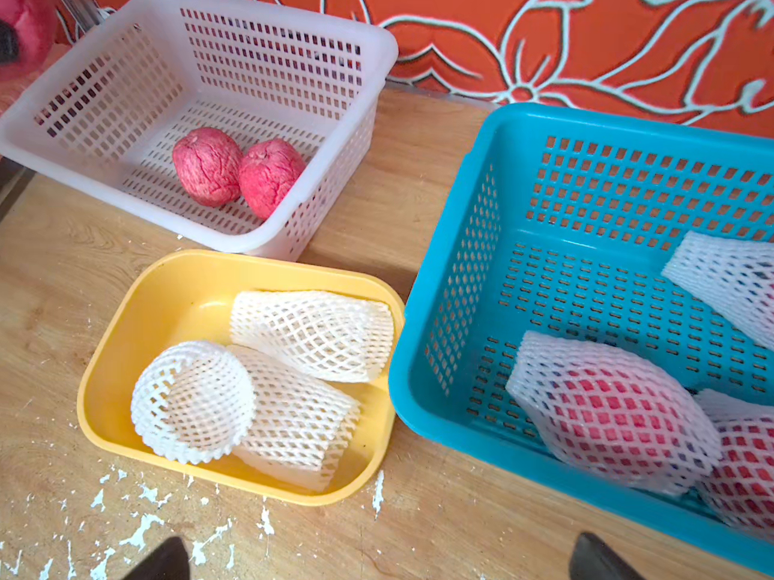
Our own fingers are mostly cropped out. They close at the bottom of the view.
Input: camera to the yellow tray at (168, 312) distance pls
Output: 37.5 centimetres
Input: camera to the white basket at (383, 57) distance pls
Output: 37.5 centimetres
Input: camera to the blue basket at (625, 127) distance pls
Output: 30.0 centimetres
Input: What's the left-right and up-down distance between where the gripper is pointing and the white basket at (383, 57)?
Output: left by 0.2 centimetres, up by 12.9 centimetres
